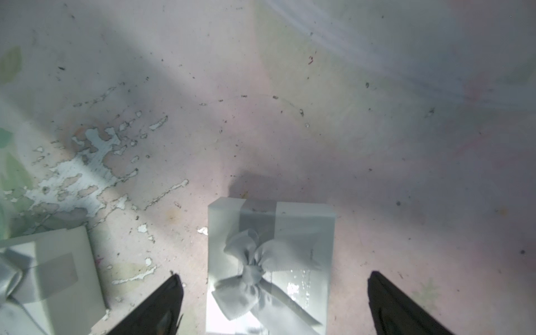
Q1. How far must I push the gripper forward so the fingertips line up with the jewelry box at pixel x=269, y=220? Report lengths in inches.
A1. 0.9in

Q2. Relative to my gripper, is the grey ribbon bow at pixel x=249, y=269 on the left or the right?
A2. left

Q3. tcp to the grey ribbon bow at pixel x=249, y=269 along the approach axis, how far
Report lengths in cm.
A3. 0.6cm

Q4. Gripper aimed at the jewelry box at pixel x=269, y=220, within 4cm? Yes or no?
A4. yes

